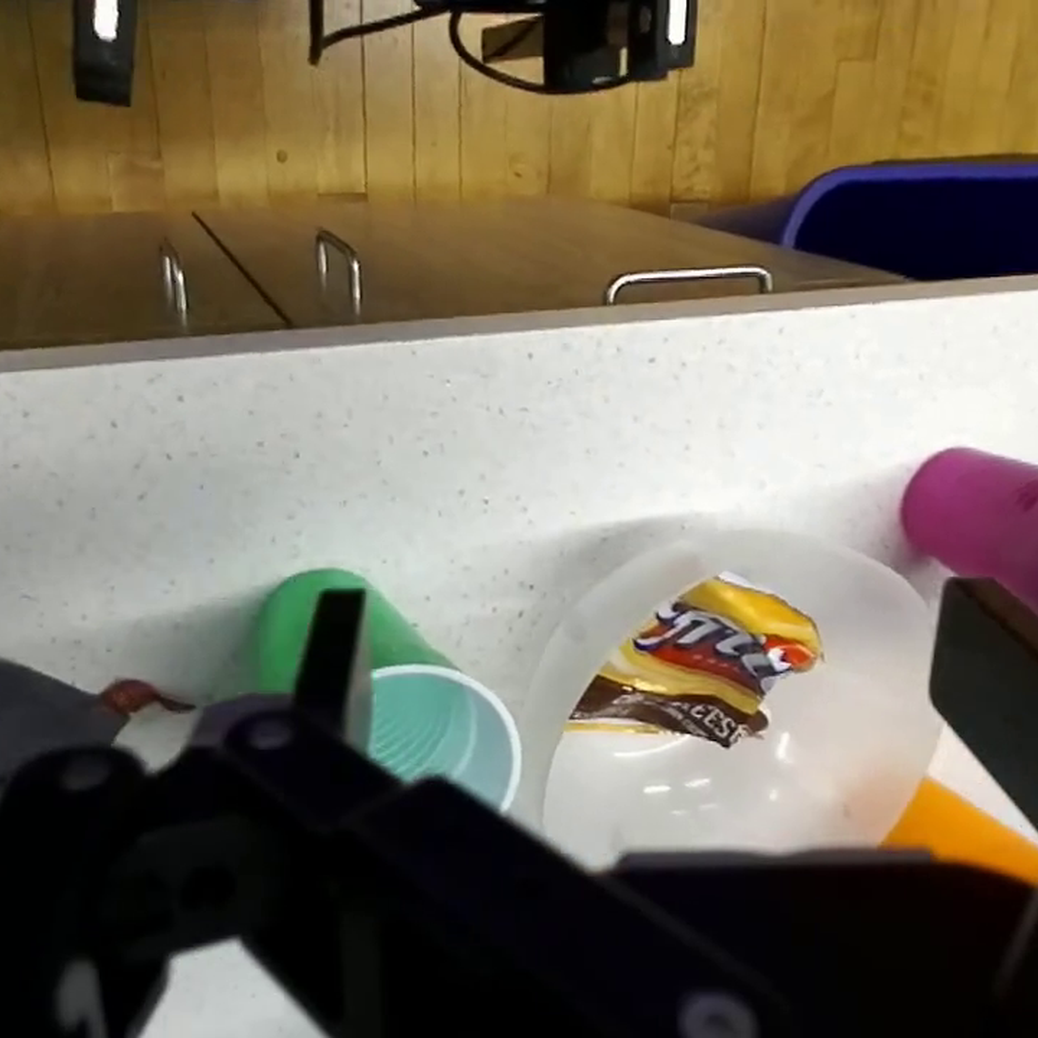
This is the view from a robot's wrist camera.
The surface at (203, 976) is 0.0 cm above the counter.
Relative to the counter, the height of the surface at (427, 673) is 11.0 cm.
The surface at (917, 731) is 8.3 cm above the counter.
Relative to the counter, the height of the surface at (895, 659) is 7.7 cm.
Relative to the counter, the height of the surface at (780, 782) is 3.6 cm.
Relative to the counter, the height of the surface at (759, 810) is 3.6 cm.
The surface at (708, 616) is 5.6 cm above the counter.
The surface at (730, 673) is 5.0 cm above the counter.
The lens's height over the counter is 40.4 cm.
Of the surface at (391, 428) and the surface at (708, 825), the surface at (391, 428) is lower.
